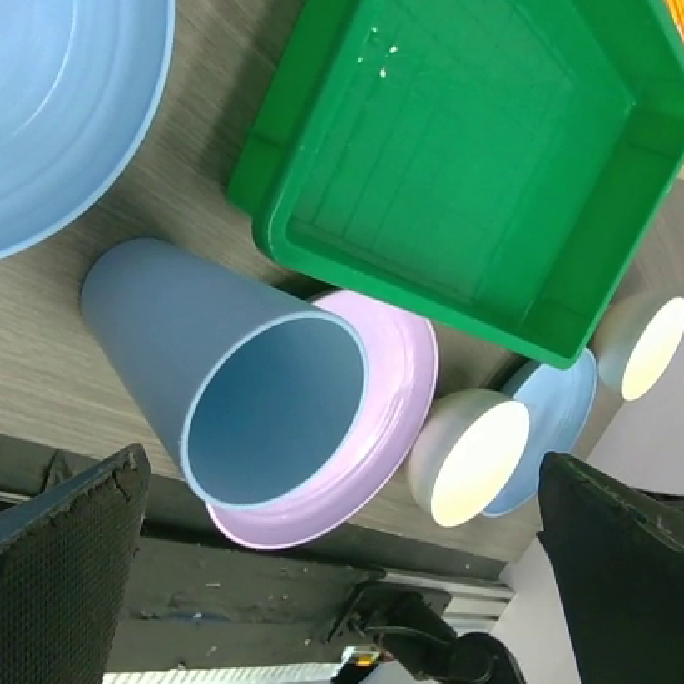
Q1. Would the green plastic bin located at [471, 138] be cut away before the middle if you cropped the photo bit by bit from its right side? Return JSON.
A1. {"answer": "yes"}

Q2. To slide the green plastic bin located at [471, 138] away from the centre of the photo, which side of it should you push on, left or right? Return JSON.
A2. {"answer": "left"}

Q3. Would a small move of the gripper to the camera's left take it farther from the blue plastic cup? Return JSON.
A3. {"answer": "no"}

